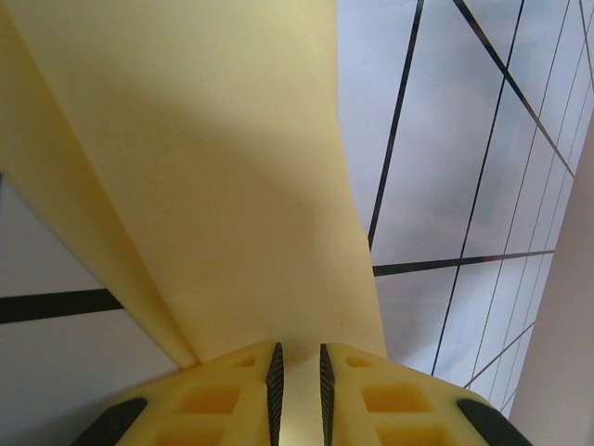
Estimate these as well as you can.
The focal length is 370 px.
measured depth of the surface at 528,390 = 567 millimetres
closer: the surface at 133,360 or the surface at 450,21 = the surface at 133,360
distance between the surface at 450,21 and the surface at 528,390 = 629 millimetres
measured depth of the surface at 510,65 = 190 millimetres
